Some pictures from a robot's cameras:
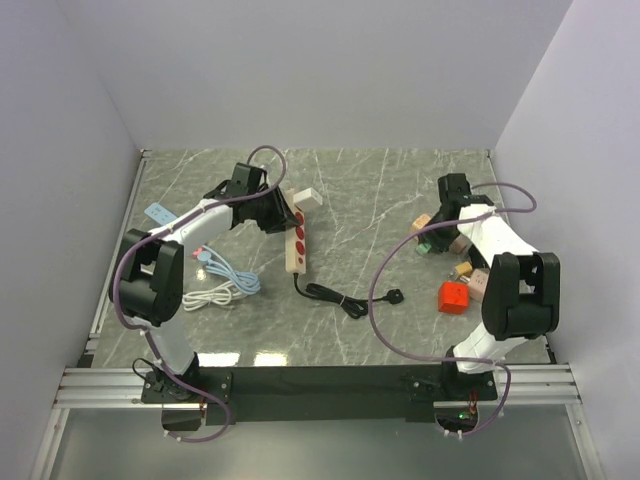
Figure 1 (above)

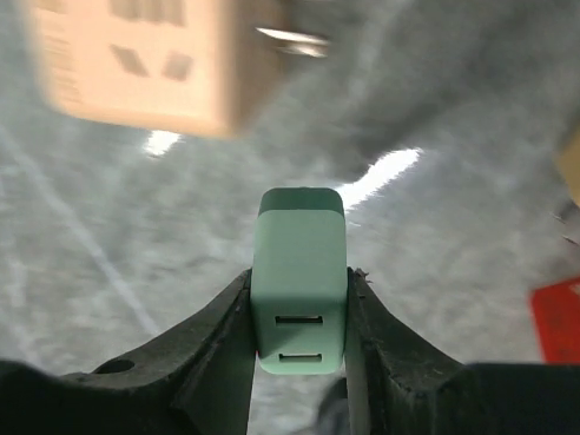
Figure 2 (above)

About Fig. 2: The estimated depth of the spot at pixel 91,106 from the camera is 5.3 in.
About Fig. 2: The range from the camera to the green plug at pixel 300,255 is 5.0 in.
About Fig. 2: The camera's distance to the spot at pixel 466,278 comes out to 8.0 in.
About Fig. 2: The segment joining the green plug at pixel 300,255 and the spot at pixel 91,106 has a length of 2.9 in.
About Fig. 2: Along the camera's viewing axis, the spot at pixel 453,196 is 7.2 in out.
